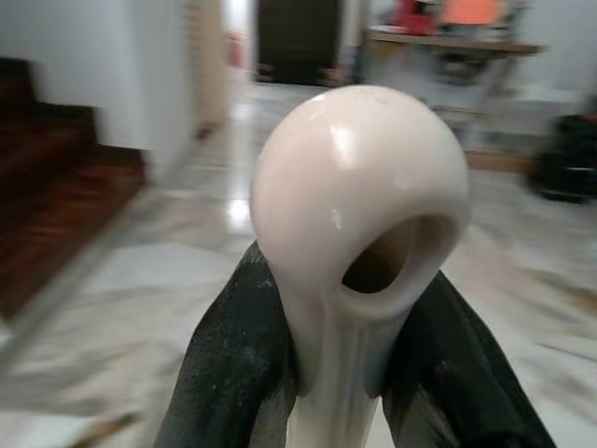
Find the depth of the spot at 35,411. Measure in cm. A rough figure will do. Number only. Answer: 86
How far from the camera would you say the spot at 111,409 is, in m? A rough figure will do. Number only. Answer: 0.88
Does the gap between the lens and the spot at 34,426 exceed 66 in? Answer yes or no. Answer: No.
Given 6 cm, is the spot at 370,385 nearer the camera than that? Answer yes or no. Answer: No.
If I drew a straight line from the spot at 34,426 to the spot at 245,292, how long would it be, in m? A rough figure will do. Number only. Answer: 1.06
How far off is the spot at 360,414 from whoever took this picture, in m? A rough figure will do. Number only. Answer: 0.09
